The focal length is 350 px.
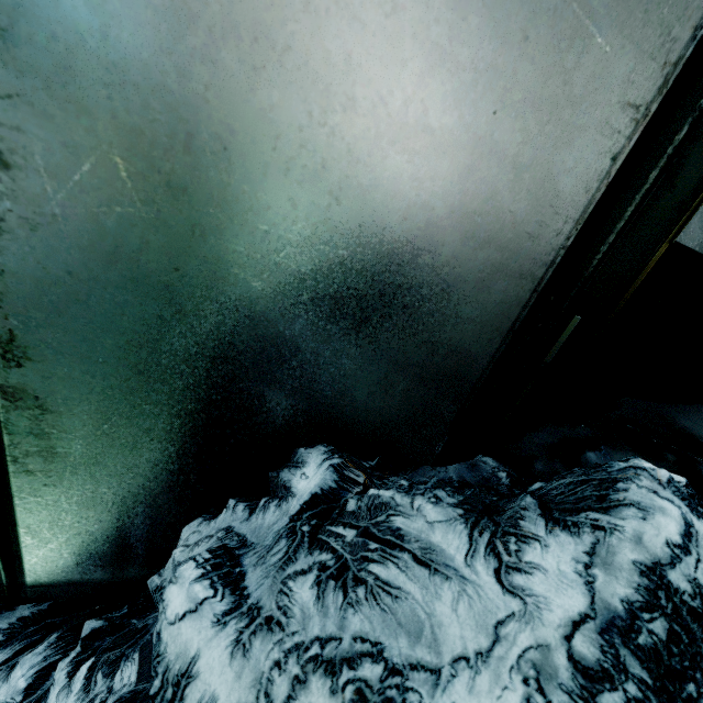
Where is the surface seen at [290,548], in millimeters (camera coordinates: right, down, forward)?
(-159, 513, 914)

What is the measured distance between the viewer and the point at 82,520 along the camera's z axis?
1.33m

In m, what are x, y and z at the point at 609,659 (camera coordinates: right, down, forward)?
(0.36, 0.43, 0.48)

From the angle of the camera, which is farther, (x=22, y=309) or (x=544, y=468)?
(x=544, y=468)

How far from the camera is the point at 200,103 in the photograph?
760mm

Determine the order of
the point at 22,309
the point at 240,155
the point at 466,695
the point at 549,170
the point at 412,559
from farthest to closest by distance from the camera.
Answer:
1. the point at 549,170
2. the point at 22,309
3. the point at 240,155
4. the point at 412,559
5. the point at 466,695

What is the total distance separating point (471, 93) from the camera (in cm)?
87

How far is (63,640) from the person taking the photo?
55.7 inches

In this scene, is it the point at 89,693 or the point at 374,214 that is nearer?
the point at 374,214

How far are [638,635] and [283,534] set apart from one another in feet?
2.55

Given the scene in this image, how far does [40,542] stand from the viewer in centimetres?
134

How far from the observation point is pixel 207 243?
2.99 ft

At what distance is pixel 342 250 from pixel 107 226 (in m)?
0.58

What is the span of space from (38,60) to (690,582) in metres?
1.46

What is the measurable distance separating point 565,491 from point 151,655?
139cm

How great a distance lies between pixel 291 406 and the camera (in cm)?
127

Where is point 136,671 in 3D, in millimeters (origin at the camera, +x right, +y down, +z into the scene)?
(-662, 987, 1083)

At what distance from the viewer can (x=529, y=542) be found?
0.64m

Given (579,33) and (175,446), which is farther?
(175,446)

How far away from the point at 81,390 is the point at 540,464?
1.80 meters

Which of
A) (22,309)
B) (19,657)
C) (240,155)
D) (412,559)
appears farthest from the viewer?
(19,657)

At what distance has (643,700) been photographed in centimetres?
49

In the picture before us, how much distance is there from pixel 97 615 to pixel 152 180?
6.15ft
